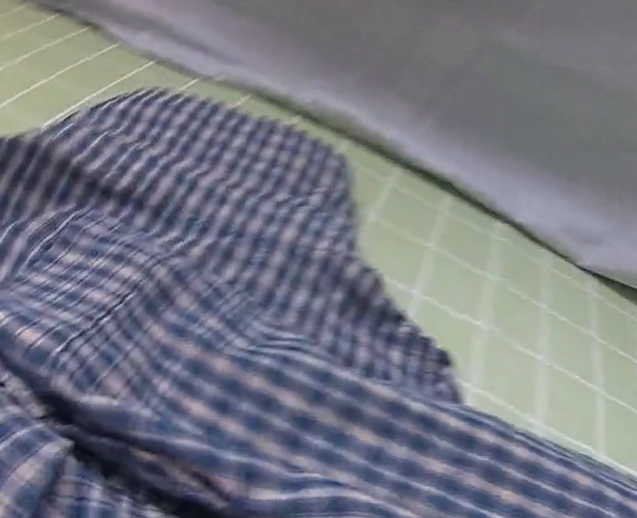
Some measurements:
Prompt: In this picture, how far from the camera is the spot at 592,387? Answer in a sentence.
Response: Judging by eye, the spot at 592,387 is 31.1 cm from the camera.

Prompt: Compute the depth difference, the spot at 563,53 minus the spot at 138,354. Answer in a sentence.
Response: The additional distance from the camera to the spot at 563,53, beyond the spot at 138,354, is 14.6 cm.

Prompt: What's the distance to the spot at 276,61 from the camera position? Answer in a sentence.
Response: From the viewpoint of this photo, the spot at 276,61 is 41.7 cm away.

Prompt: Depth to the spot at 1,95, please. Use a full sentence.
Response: The camera's distance to the spot at 1,95 comes out to 33.6 cm.

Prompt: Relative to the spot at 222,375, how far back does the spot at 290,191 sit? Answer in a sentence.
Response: The range offset of the spot at 290,191 beyond the spot at 222,375 is 12.0 cm.

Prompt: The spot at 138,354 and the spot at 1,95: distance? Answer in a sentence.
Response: The segment joining the spot at 138,354 and the spot at 1,95 has a length of 24.1 cm.

